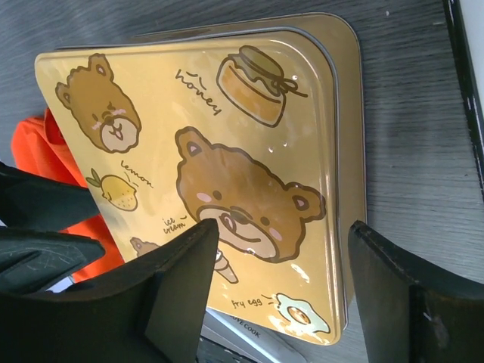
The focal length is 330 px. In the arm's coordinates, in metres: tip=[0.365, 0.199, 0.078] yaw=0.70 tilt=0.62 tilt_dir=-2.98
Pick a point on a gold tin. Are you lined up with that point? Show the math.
Gold tin: pixel (207, 113)
Spot straight below the gripper: (288, 217)
Error right in the image ~ -0.039 m
Error up in the image ~ 0.043 m
Image right, in the arm's axes = (cos(yaw), sin(yaw)) = (cos(0.70), sin(0.70)) = (0.765, 0.644)
Image up, in the arm's axes = (-sin(yaw), cos(yaw)) = (-0.644, 0.765)
Move = error right * image right + error up * image up = -0.039 * (0.765, 0.644) + 0.043 * (-0.644, 0.765) = (-0.058, 0.008) m
New position = tip + move = (0.365, 0.199) + (-0.058, 0.008) = (0.307, 0.207) m
Distance to move = sqrt((-0.058)**2 + 0.008**2) = 0.059 m
Lined up (within 0.02 m)? 0.059 >= 0.02, so no
